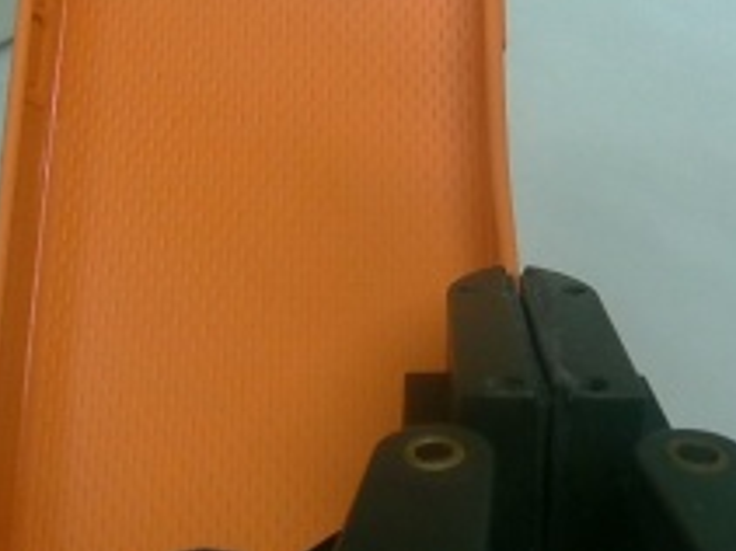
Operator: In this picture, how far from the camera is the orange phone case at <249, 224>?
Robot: Estimated at 11.0 centimetres.
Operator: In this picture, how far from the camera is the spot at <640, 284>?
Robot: Estimated at 25.2 centimetres.
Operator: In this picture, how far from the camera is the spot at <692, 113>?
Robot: Estimated at 29.4 centimetres.
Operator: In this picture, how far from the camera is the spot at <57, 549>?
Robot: Estimated at 9.9 centimetres.
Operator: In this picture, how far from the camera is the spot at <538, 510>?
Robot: Estimated at 6.9 centimetres.
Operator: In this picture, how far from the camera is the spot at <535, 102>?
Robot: Estimated at 30.4 centimetres.
